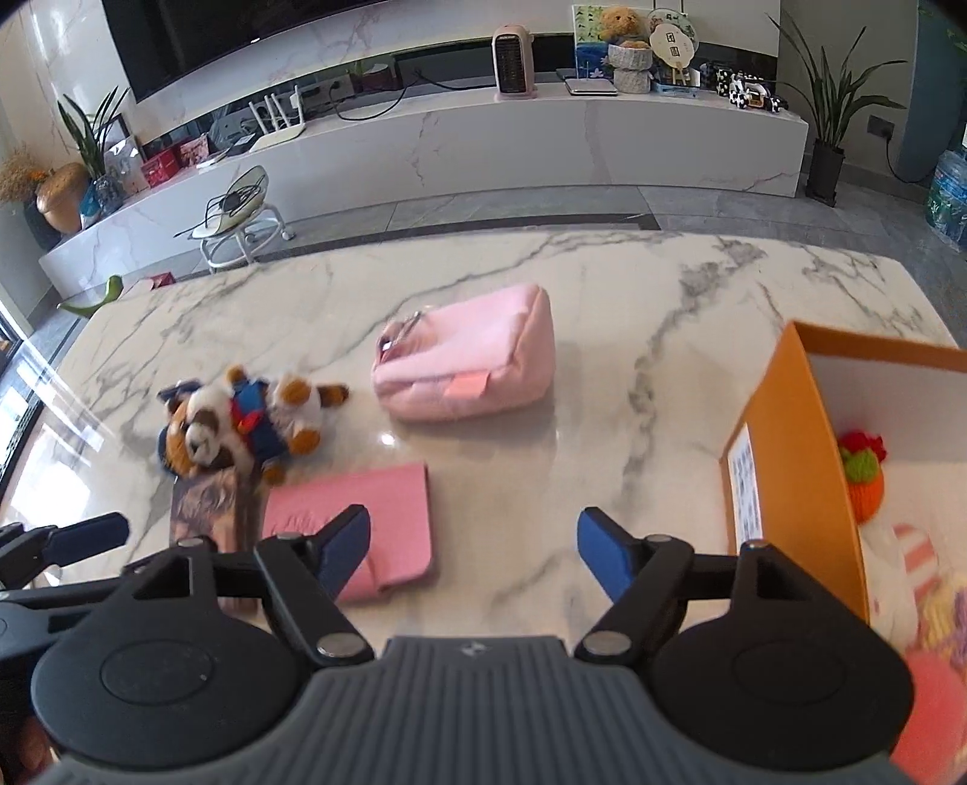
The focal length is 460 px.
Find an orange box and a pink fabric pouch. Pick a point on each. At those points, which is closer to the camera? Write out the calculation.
Orange box: at (827, 383), depth ≈ 17.4 cm
Pink fabric pouch: at (481, 355), depth ≈ 24.0 cm
Depths: 17.4 < 24.0
Answer: orange box
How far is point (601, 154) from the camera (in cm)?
120.2
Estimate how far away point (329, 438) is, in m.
0.302
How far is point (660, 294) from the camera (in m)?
0.347
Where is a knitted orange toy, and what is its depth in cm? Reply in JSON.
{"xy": [861, 451], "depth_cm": 18.4}
